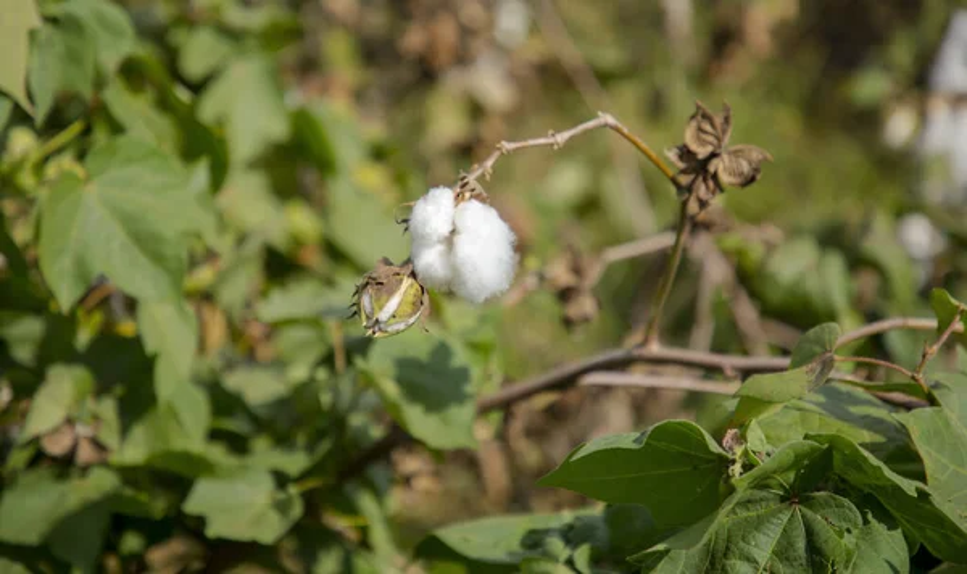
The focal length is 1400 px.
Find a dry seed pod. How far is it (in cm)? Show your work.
Location: (713, 157)
Opposite edges: (695, 103), (734, 186)
Size in the image = √((734 - 695)² + (186 - 103)²) = 92 px
Real size ≈ 3.9 cm
Distance = focal length · real size / size in the image = 1400 · 3.9 / 92 = 59.3 cm
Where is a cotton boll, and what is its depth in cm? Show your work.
Location: (482, 253)
Opposite edges: (479, 202), (484, 300)
Size in the image = √((484 - 479)² + (300 - 202)²) = 98 px
Real size ≈ 4.0 cm
Distance = focal length · real size / size in the image = 1400 · 4.0 / 98 = 57.1 cm
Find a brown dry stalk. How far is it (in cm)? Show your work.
Location: (647, 357)
Opposite edges: (342, 473), (961, 328)
Size in the image = √((961 - 342)² + (473 - 328)²) = 636 px
Real size ≈ 33.3 cm
Distance = focal length · real size / size in the image = 1400 · 33.3 / 636 = 73.3 cm
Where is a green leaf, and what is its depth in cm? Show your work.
Location: (650, 471)
Opposite edges: (542, 478), (724, 473)
Size in the image = √((724 - 542)² + (478 - 473)²) = 182 px
Real size ≈ 7.3 cm
Distance = focal length · real size / size in the image = 1400 · 7.3 / 182 = 56.2 cm
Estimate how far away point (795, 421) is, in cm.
57.9
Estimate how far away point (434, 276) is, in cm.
57.4
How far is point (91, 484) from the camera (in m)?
0.741
